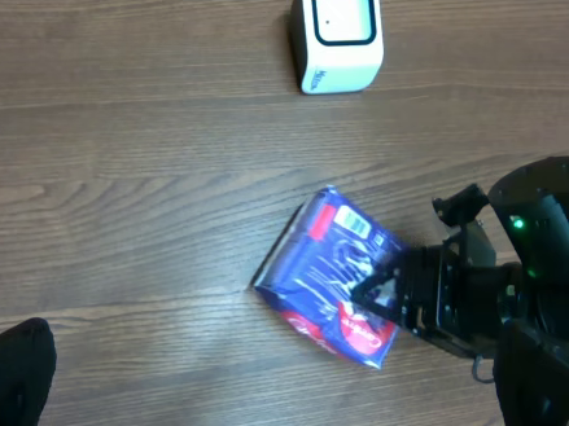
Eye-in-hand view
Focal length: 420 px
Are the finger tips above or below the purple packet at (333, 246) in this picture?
The finger tips appear below the purple packet at (333, 246) in the picture.
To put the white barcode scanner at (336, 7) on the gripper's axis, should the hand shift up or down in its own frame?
It's up in the gripper's frame.
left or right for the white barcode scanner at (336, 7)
That's right.
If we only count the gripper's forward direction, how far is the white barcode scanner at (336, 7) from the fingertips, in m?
I'd say 0.42 meters.
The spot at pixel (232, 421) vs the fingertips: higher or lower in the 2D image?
In the 2D image, the spot at pixel (232, 421) appears lower than the fingertips.
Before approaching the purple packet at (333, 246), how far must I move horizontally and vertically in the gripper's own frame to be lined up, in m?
Go 0.06 meters to the right and 0.14 meters down.
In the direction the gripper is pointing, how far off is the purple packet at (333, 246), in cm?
Approx. 26 centimeters.
